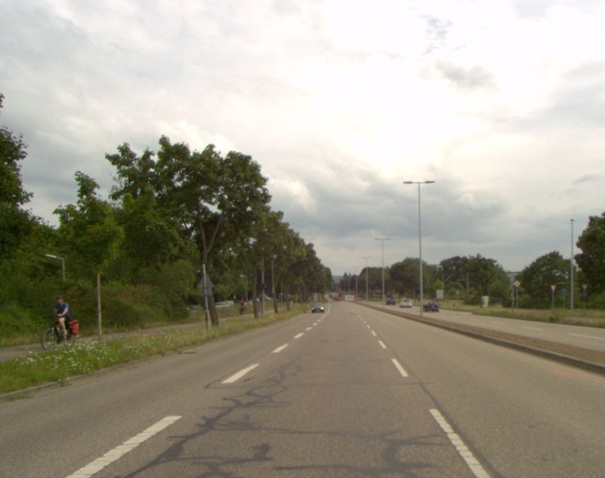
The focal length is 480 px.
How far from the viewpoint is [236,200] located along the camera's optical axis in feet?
86.1

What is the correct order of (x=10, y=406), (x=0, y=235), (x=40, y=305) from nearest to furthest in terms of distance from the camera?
(x=10, y=406) < (x=0, y=235) < (x=40, y=305)

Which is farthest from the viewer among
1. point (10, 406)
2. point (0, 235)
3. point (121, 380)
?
point (0, 235)

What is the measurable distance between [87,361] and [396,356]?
329 inches

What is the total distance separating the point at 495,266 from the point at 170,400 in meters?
64.6

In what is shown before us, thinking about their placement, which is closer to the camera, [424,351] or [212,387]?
[212,387]

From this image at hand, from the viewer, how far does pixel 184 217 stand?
25.0 m

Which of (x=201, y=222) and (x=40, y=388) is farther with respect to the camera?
(x=201, y=222)

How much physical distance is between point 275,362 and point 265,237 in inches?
942

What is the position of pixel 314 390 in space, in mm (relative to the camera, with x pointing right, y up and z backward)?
(260, -2898, -8881)

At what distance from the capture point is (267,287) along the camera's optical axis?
138 feet

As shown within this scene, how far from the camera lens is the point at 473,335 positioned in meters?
18.1

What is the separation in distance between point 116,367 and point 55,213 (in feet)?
16.4

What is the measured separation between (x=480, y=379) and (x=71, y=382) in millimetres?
8919

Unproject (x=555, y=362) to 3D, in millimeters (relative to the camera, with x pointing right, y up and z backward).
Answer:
(5860, -2833, -10335)

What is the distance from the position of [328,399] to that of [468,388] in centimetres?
263

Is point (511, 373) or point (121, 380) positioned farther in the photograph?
point (121, 380)

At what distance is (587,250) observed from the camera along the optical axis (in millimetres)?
45015

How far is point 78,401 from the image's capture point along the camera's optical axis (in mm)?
9320

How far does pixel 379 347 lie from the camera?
16.8 m

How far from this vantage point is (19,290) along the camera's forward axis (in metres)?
21.9

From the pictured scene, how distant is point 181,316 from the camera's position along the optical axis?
3730 centimetres

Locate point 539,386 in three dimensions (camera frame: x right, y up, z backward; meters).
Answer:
(4.40, -2.70, -8.22)
